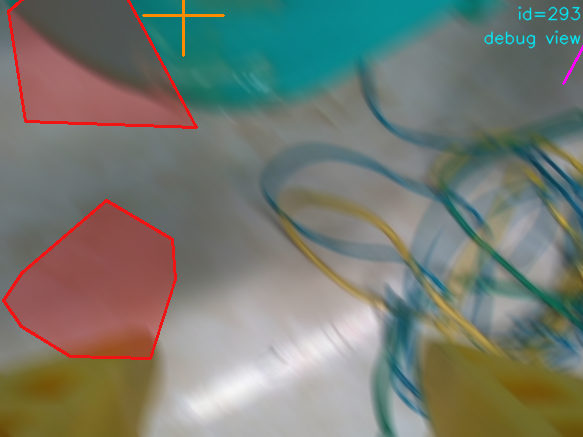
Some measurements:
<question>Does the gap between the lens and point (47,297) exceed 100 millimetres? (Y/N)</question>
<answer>Y</answer>
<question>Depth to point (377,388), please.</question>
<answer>158 millimetres</answer>
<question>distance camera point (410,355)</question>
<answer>169 millimetres</answer>
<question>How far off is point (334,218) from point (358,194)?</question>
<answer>16 millimetres</answer>
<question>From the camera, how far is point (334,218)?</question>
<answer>165 millimetres</answer>
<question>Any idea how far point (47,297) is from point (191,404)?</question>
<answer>73 millimetres</answer>
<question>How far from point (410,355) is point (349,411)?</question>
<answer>40 millimetres</answer>
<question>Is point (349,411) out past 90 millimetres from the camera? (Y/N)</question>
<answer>Y</answer>
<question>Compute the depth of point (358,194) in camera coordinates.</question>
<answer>168 millimetres</answer>
